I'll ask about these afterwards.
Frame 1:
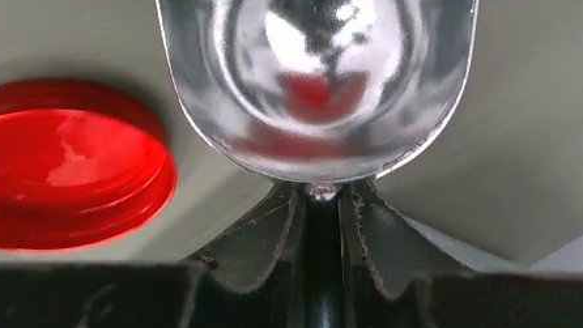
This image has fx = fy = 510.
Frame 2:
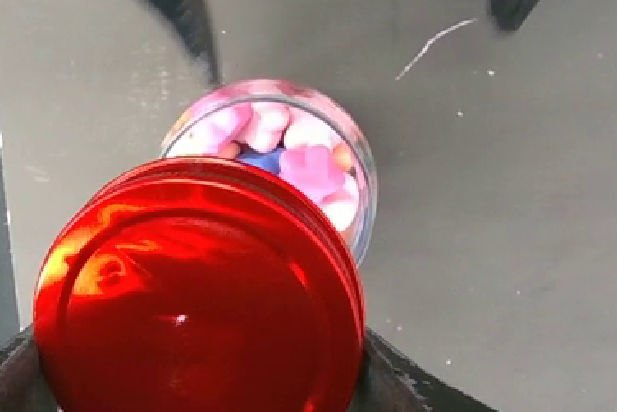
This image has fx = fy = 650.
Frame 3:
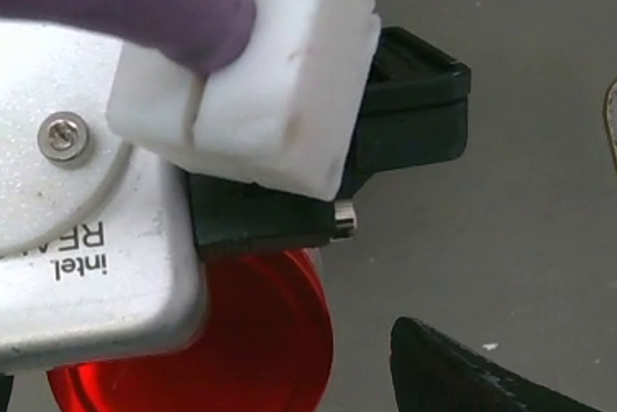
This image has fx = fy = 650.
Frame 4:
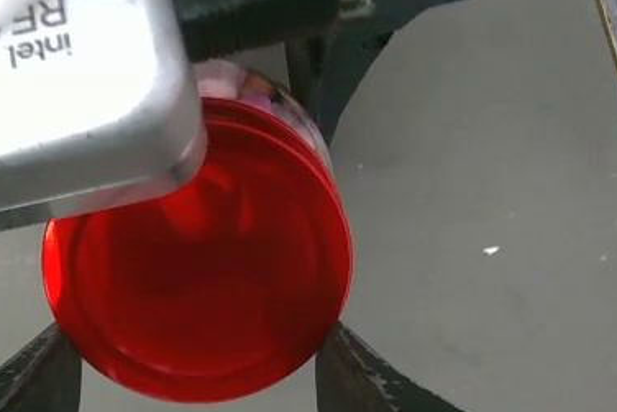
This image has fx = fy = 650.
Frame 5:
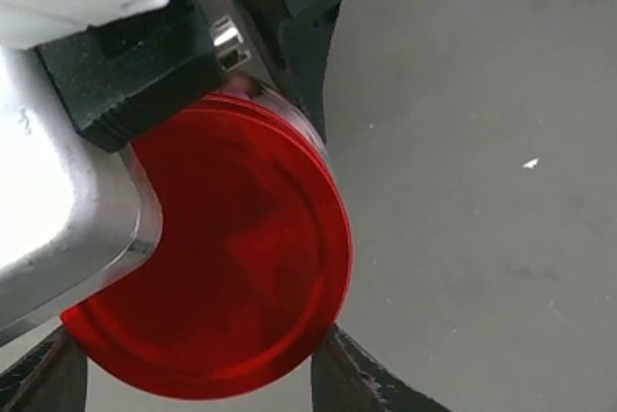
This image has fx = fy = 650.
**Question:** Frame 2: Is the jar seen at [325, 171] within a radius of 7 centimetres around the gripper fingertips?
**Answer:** No.

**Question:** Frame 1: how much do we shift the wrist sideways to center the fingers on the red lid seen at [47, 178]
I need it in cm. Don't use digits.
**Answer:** Nine centimetres left.

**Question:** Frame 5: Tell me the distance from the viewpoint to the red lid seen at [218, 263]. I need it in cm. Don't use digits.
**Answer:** Thirteen centimetres.

